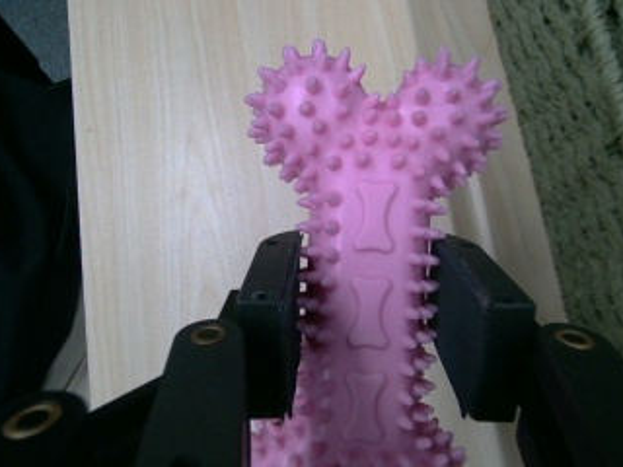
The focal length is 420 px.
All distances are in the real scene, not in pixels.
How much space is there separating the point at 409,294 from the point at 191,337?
0.038 metres

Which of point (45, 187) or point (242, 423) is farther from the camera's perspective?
point (45, 187)

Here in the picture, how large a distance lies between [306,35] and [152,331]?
0.183 metres

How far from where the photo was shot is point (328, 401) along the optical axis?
2.97 inches

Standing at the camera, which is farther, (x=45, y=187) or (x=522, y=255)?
(x=45, y=187)

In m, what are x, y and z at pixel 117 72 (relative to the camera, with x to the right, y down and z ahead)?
(-0.115, -0.095, 0.252)

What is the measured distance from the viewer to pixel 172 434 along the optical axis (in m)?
0.048

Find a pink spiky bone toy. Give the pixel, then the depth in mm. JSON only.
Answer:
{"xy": [376, 253], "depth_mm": 76}

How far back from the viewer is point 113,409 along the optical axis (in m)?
0.061

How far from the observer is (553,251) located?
0.197 metres

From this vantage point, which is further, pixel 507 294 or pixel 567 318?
pixel 567 318

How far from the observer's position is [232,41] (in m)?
0.246

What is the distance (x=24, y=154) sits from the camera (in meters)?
0.320

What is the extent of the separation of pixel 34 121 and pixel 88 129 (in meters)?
0.125

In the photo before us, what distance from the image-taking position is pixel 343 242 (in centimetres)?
7.7

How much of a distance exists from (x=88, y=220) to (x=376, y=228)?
0.210m

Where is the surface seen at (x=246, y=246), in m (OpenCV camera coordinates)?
(-0.034, 0.007, 0.222)

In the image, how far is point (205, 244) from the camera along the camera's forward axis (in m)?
0.225
